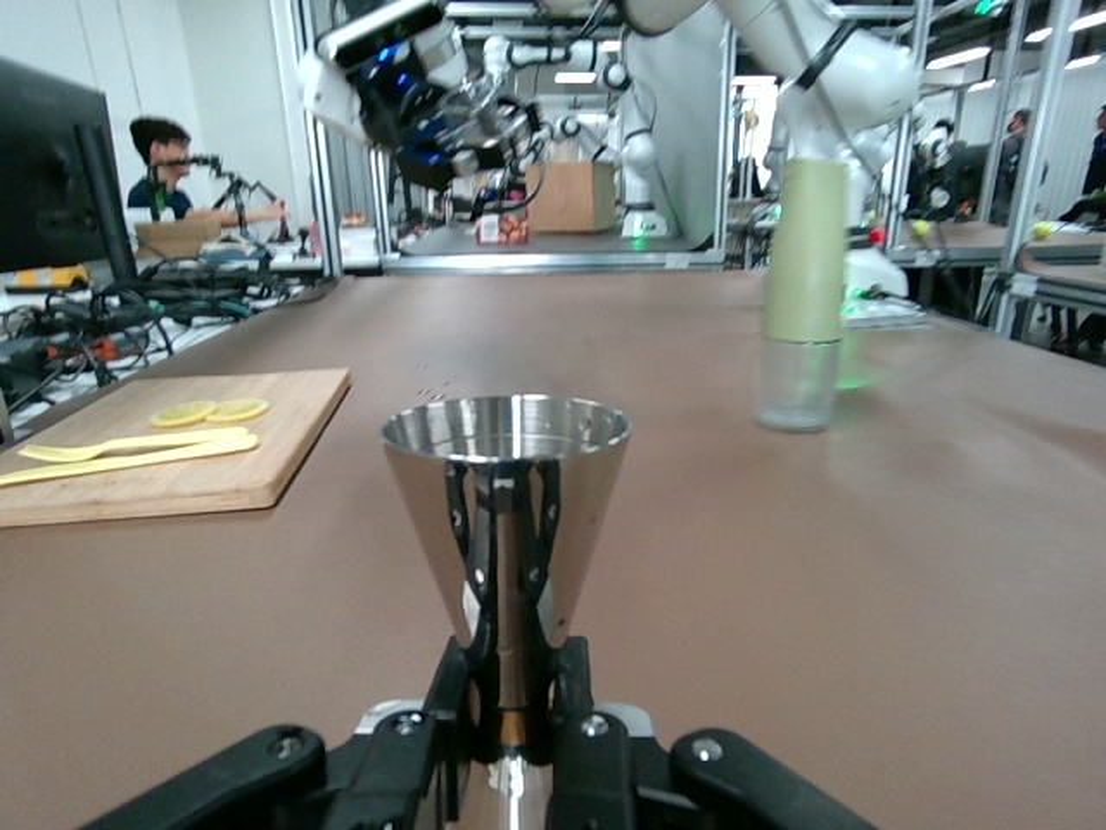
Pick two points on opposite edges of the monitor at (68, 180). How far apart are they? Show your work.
Actual span: about 33.7 cm
Endpoints: (68, 82), (68, 265)
Span in pixels = 265 - 82 = 183 px
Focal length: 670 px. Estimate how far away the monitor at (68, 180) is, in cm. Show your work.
Depth = focal length * actual span / span in pixels = 670 * 33.7 / 183 = 123.4 cm
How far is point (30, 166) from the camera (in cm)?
108.3
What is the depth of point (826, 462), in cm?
54.6
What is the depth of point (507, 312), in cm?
123.2
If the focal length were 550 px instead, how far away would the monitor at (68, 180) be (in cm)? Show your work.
Depth = focal length * actual span / span in pixels = 550 * 33.7 / 183 = 101.3 cm
